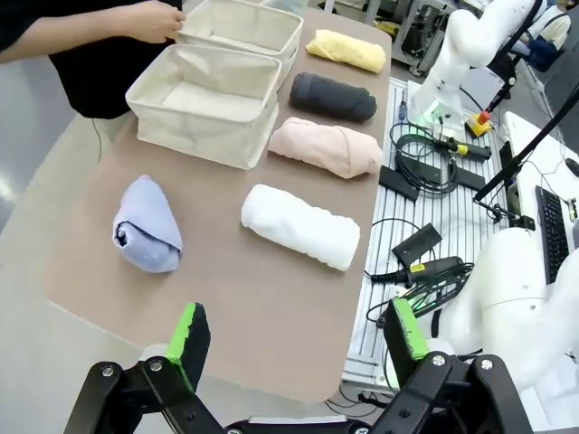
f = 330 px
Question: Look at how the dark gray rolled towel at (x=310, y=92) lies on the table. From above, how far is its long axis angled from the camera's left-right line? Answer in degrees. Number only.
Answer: 9

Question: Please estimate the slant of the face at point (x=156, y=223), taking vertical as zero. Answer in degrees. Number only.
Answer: 25

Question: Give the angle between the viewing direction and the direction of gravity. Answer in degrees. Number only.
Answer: 28

